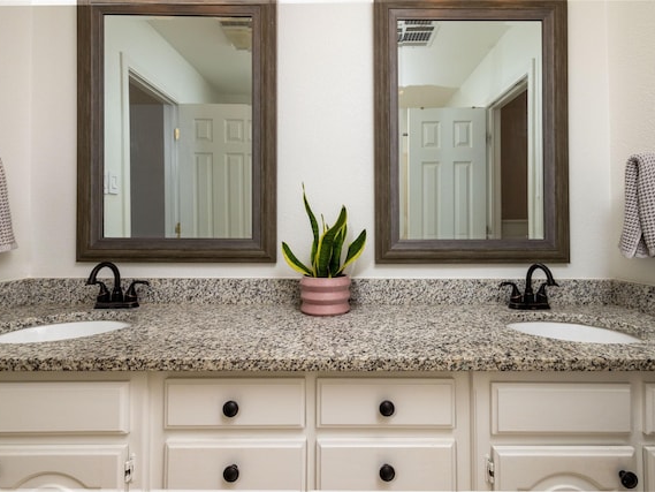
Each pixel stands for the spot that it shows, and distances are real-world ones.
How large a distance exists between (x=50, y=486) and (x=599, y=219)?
5.77 feet

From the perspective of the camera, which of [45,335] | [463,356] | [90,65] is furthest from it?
[90,65]

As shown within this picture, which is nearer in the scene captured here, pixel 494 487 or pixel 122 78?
pixel 494 487

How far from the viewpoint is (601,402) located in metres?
0.78

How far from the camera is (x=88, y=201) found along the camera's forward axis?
1201 mm

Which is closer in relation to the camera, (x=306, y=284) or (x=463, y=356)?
(x=463, y=356)

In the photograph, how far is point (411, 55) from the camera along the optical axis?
124 cm

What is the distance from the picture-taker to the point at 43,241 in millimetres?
1204

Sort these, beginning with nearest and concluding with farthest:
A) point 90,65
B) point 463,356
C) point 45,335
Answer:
point 463,356 → point 45,335 → point 90,65

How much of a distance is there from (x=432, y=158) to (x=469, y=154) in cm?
13

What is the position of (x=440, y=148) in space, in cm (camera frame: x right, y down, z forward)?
(39, -34, 124)

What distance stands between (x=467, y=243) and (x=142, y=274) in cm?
115

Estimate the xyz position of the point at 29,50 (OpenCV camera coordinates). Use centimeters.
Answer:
(-106, -70, 121)

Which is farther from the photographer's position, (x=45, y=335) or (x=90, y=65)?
(x=90, y=65)

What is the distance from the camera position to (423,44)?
1.25m

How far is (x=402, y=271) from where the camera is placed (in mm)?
1252

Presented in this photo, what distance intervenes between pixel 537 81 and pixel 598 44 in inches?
10.2

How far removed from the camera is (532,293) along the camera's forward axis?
1.16 meters

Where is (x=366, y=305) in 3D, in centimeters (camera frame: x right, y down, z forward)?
(13, 20, 120)

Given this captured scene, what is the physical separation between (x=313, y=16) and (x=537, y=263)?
1163 mm

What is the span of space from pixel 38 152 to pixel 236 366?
1.13 metres

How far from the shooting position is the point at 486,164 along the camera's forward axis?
1.25 m

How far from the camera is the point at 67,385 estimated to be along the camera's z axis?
734mm
